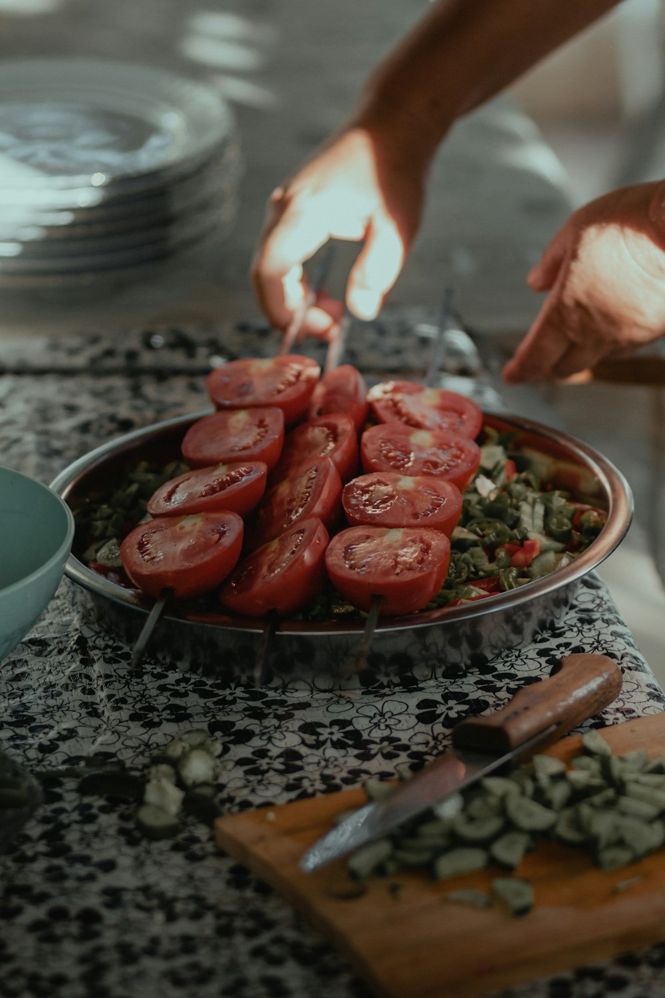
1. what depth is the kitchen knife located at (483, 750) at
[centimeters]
92.6 cm.
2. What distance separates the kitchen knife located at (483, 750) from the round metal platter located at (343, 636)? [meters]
0.110 m.
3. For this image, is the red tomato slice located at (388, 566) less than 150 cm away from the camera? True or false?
True.
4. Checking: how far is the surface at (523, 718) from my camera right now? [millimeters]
922 mm.
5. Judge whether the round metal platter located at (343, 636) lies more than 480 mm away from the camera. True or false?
True.
